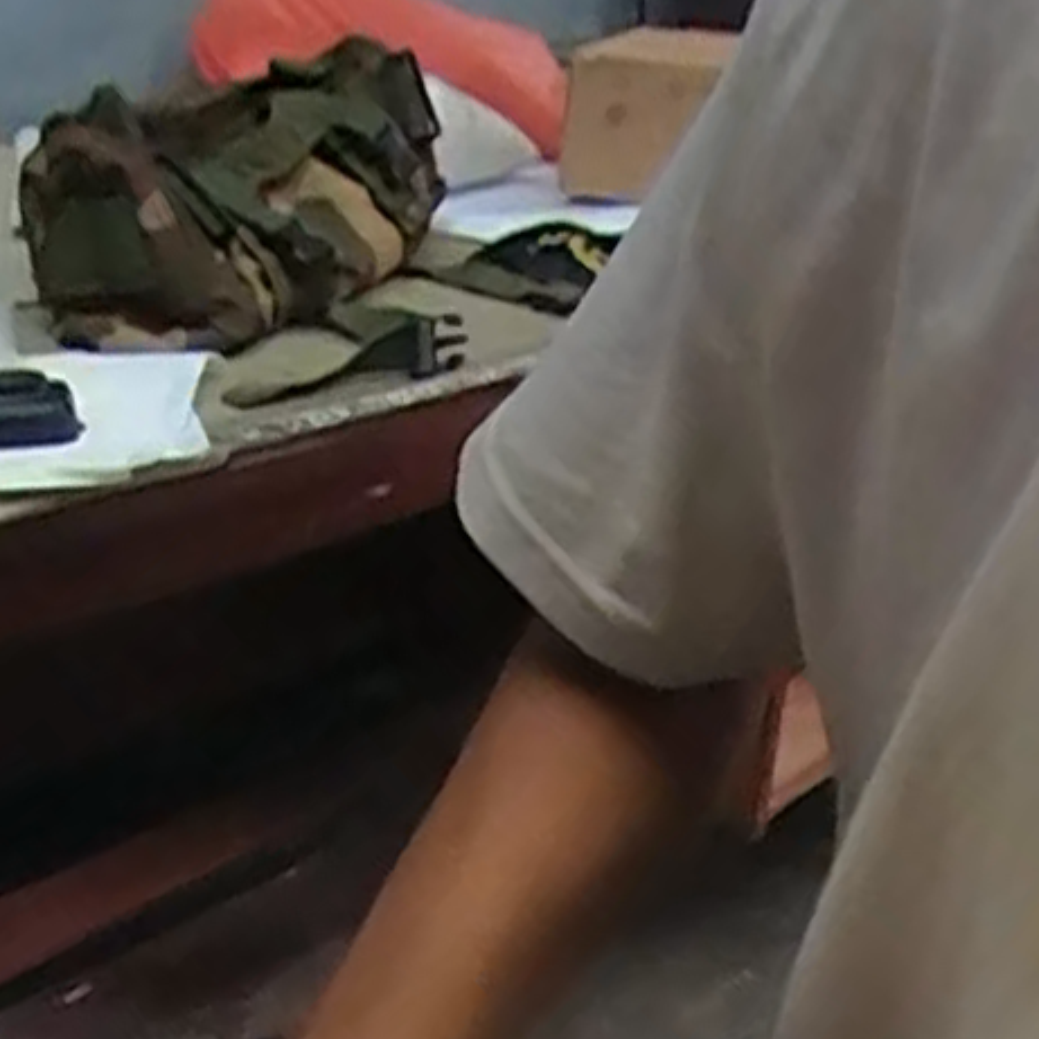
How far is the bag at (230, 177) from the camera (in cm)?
84.2
